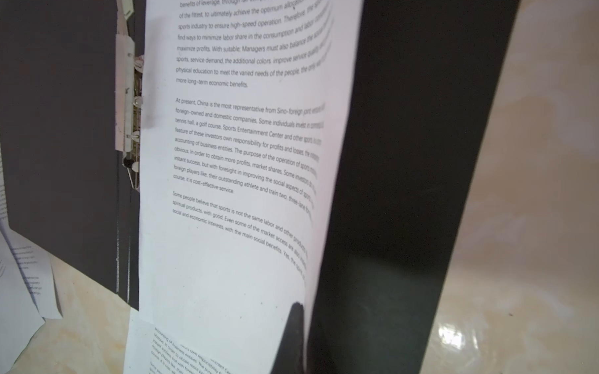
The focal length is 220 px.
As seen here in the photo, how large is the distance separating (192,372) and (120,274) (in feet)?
0.35

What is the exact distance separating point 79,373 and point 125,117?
0.32 metres

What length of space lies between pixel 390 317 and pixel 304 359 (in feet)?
0.23

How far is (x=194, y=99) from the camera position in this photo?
15.0cm

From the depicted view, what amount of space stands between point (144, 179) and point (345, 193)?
0.532ft

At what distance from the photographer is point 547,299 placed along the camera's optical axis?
0.308ft

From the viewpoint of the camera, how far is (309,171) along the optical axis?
0.12m

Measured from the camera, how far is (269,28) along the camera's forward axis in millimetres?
125

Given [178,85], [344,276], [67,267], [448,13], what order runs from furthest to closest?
[67,267], [178,85], [344,276], [448,13]

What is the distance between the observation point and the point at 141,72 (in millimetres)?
164

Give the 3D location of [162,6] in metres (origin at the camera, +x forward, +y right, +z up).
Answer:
(0.153, -0.093, 0.115)

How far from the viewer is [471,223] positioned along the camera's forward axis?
10.1 cm

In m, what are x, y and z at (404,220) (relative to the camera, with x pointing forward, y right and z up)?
(0.111, 0.053, -0.016)

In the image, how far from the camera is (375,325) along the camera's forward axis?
0.399 feet

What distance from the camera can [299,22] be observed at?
0.386ft

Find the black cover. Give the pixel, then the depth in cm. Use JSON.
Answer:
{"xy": [398, 195], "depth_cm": 11.1}

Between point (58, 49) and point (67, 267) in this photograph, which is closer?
point (58, 49)

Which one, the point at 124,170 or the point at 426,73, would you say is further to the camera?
the point at 124,170
